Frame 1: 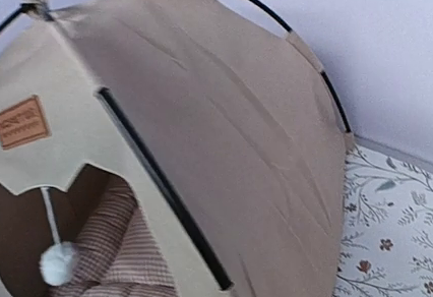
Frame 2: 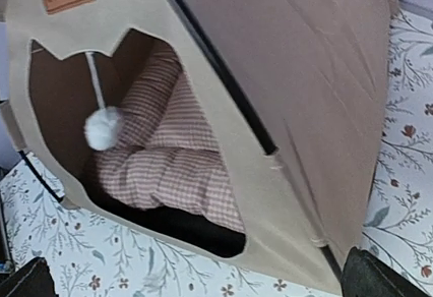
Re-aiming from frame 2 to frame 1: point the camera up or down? up
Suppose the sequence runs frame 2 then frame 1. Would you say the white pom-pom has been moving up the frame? no
